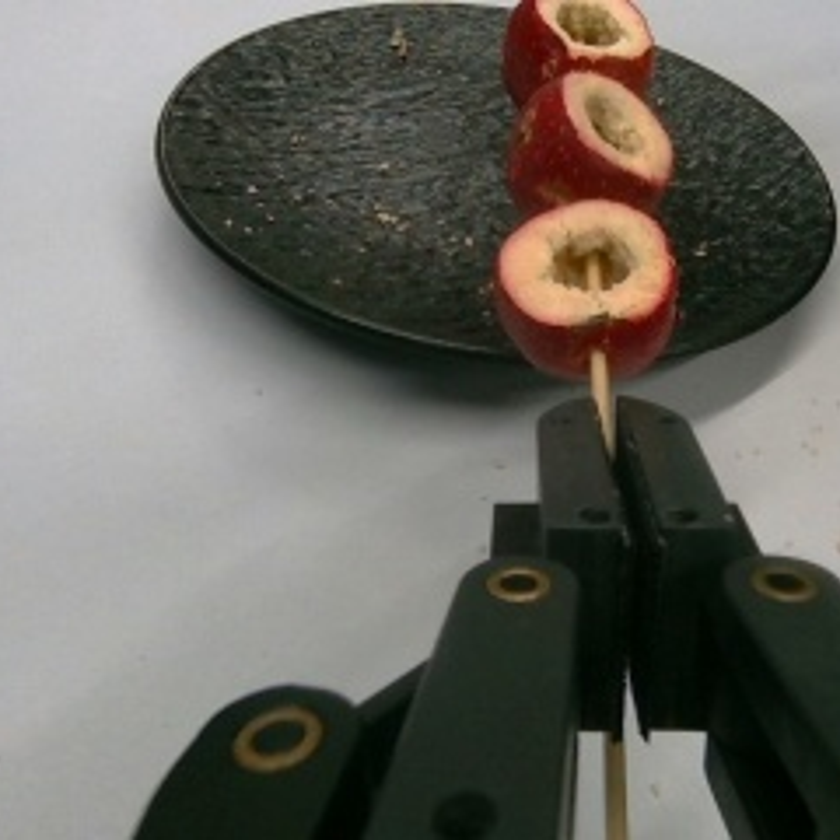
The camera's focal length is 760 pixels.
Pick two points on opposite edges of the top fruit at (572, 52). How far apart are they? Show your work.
True span ≈ 2.9 cm
Opposite edges: (505, 52), (652, 52)
Span in pixels = 652 − 505 = 147 px
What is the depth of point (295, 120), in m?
0.244
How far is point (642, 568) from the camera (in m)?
0.081
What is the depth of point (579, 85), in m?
0.118
